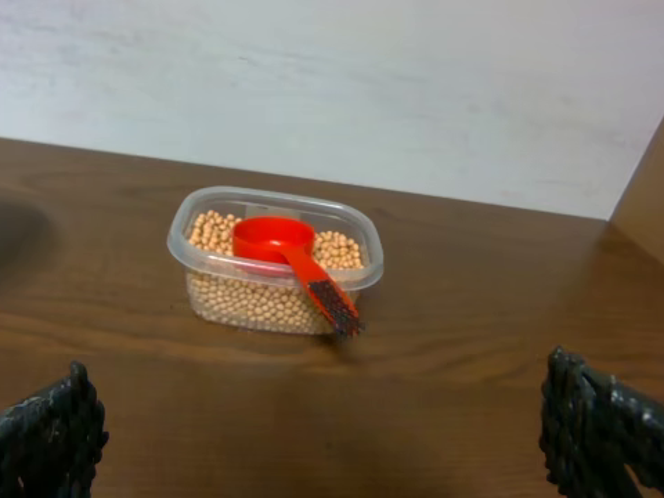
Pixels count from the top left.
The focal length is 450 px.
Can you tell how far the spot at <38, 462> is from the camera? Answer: 7.6 cm
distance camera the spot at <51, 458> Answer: 7.9 cm
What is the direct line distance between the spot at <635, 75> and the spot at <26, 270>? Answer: 73.2 cm
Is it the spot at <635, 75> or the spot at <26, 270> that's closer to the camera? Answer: the spot at <26, 270>
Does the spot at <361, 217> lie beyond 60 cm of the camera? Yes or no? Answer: no
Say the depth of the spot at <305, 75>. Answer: 54.7 cm
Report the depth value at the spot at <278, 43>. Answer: 52.4 cm
